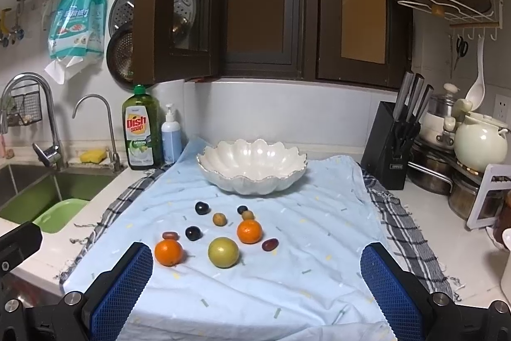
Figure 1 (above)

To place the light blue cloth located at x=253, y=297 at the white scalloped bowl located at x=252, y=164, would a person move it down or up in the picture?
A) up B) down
A)
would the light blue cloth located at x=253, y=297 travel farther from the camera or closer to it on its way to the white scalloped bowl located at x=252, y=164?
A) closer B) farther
B)
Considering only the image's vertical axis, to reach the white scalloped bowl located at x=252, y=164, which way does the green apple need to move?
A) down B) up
B)
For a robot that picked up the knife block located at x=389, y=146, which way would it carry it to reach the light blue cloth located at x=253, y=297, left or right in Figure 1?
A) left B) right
A)
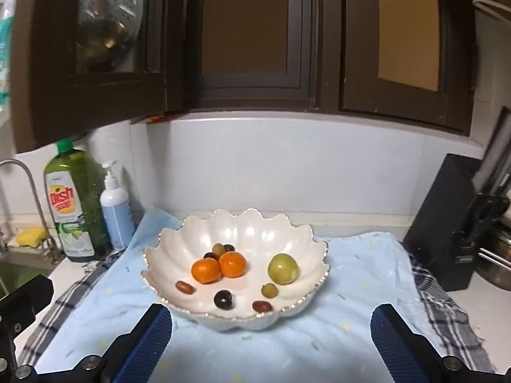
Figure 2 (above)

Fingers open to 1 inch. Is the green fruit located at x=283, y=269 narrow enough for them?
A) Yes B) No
B)
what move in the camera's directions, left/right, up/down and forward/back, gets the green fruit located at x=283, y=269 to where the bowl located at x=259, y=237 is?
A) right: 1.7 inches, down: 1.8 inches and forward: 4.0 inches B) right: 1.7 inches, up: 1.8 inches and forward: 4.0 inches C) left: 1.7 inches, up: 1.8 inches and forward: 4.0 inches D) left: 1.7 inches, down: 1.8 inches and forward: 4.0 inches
C)
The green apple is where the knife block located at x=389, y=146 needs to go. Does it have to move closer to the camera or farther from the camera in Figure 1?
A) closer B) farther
A)
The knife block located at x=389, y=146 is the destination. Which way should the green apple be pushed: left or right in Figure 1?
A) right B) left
A)
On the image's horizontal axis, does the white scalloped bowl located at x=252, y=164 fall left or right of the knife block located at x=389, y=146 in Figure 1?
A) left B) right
A)
